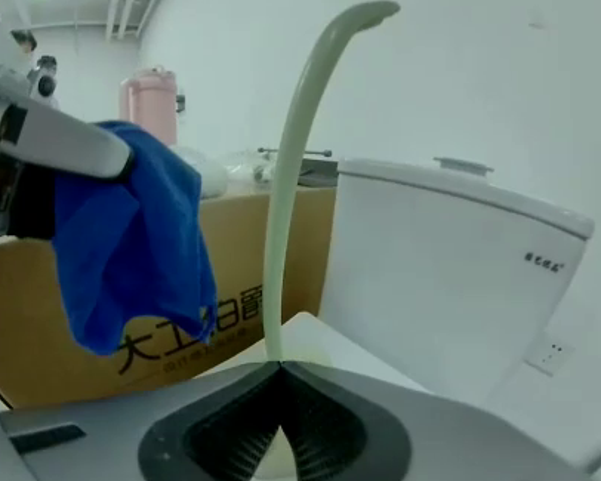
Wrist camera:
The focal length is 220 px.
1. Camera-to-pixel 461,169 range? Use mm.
270 millimeters
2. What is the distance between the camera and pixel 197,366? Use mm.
400 millimeters
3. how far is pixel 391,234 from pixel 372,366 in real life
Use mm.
224 millimeters
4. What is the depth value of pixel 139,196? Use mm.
113 millimeters
